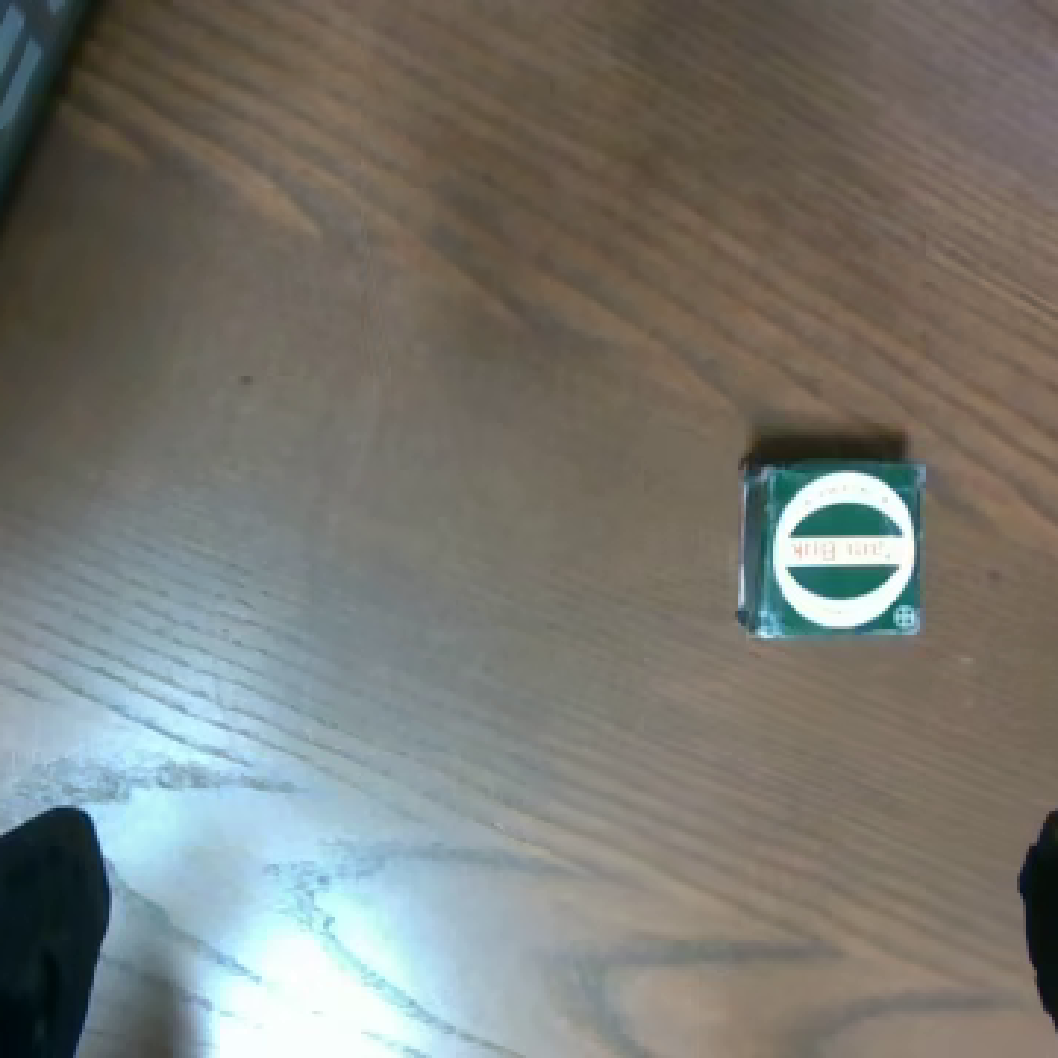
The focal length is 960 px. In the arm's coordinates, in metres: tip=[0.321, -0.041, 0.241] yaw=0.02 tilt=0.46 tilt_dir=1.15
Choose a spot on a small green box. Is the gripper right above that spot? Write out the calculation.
Small green box: pixel (833, 512)
Going straight down, the gripper lands at: (405, 594)
Gap right in the picture ≈ 0.151 m
Gap up in the picture ≈ 0.031 m
Picture right, in the arm's axes = (cos(yaw), sin(yaw)) = (cos(0.02), sin(0.02)) = (1.000, 0.020)
Picture up, in the arm's axes = (-sin(yaw), cos(yaw)) = (-0.020, 1.000)
Move = gap right × picture right + gap up × picture up = 0.151 × (1.000, 0.020) + 0.031 × (-0.020, 1.000) = (0.150, 0.034) m
Target = tip + move = (0.321, -0.041) + (0.150, 0.034) = (0.471, -0.007) m
Distance to move = √(0.150² + 0.034²) = 0.154 m
Lined up (within 0.02 m)? 0.154 ≥ 0.02, so no
